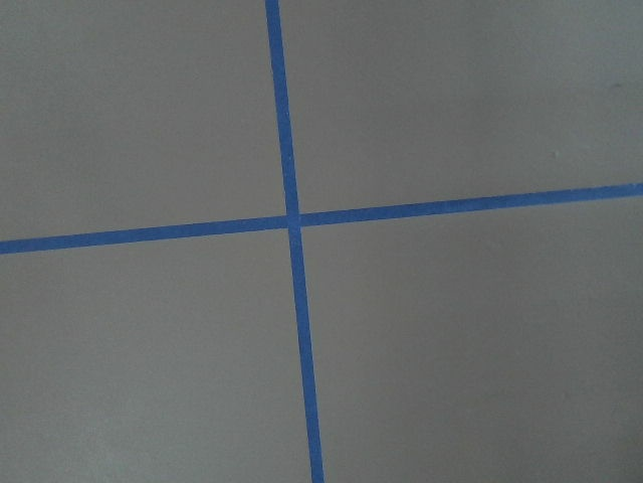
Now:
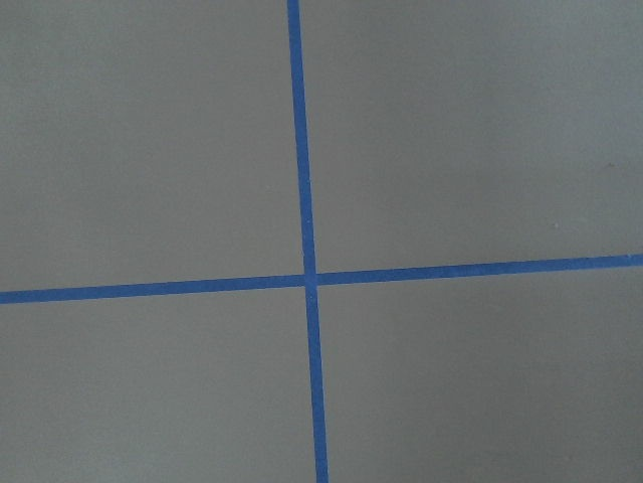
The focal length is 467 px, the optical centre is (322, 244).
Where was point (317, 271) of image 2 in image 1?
[301, 211]
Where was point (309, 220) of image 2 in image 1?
[290, 157]
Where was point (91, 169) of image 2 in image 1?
[51, 108]
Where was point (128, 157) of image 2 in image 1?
[89, 93]
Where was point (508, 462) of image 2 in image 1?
[503, 401]
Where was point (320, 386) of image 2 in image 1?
[308, 331]
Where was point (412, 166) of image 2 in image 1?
[400, 93]
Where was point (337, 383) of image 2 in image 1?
[325, 328]
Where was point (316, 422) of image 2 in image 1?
[305, 367]
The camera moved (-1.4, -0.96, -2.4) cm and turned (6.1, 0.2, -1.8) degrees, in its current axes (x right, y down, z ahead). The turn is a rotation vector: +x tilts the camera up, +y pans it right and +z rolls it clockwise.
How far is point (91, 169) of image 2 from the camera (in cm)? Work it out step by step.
Same point in image 1: (51, 108)
Lens distortion: small
Corrected for the turn = (51, 108) rotated by (-6.1, -0.2, 1.8) degrees = (59, 152)
Parallax in x = 59 - 91 = -32 px
Pixels from centre = 59 - 322 = -263 px
Depth = (focal length * move right - pixels from centre * move ahead) / parallax = (467 * (-1.4) - (-263) * (-2.4)) / (-32) = (-653.8 - 631.2) / (-32) = -1285 / (-32) = 40.2 cm
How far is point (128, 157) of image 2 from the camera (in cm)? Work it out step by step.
Same point in image 1: (89, 93)
Lens distortion: small
Corrected for the turn = (89, 93) rotated by (-6.1, -0.2, 1.8) degrees = (98, 139)
Parallax in x = 98 - 128 = -30 px
Pixels from centre = 98 - 322 = -224 px
Depth = (focal length * move right - pixels from centre * move ahead) / parallax = (467 * (-1.4) - (-224) * (-2.4)) / (-30) = (-653.8 - 537.6) / (-30) = -1191.4 / (-30) = 39.7 cm
